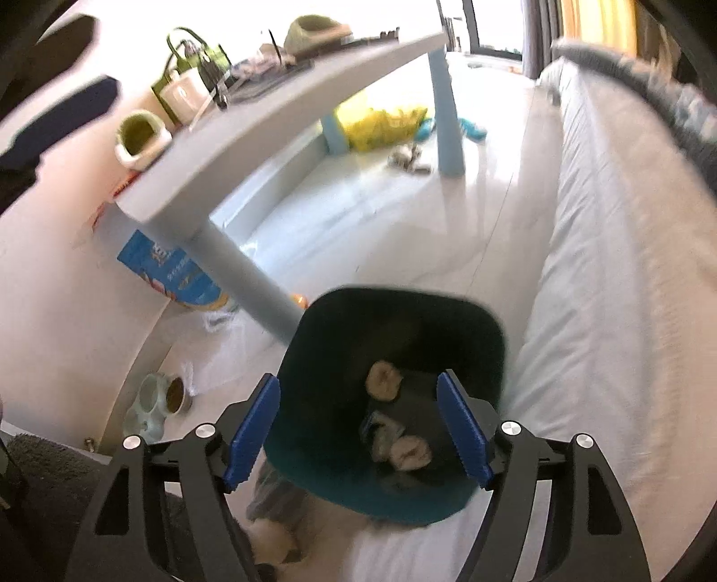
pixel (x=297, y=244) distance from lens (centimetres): 77.7
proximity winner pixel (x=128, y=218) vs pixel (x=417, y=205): pixel (x=128, y=218)
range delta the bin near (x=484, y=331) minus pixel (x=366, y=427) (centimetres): -20.7
